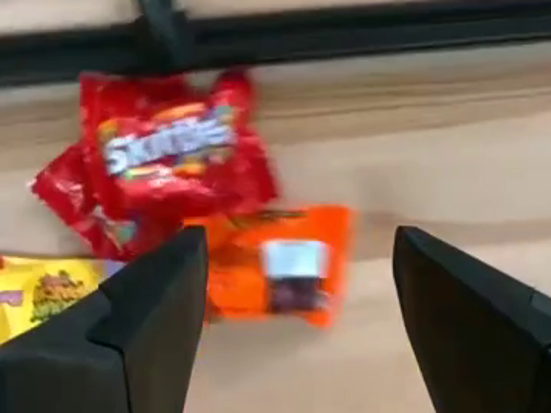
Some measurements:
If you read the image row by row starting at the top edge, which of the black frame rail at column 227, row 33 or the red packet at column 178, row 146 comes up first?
The black frame rail
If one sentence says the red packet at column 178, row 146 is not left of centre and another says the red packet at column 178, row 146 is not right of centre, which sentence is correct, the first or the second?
The second
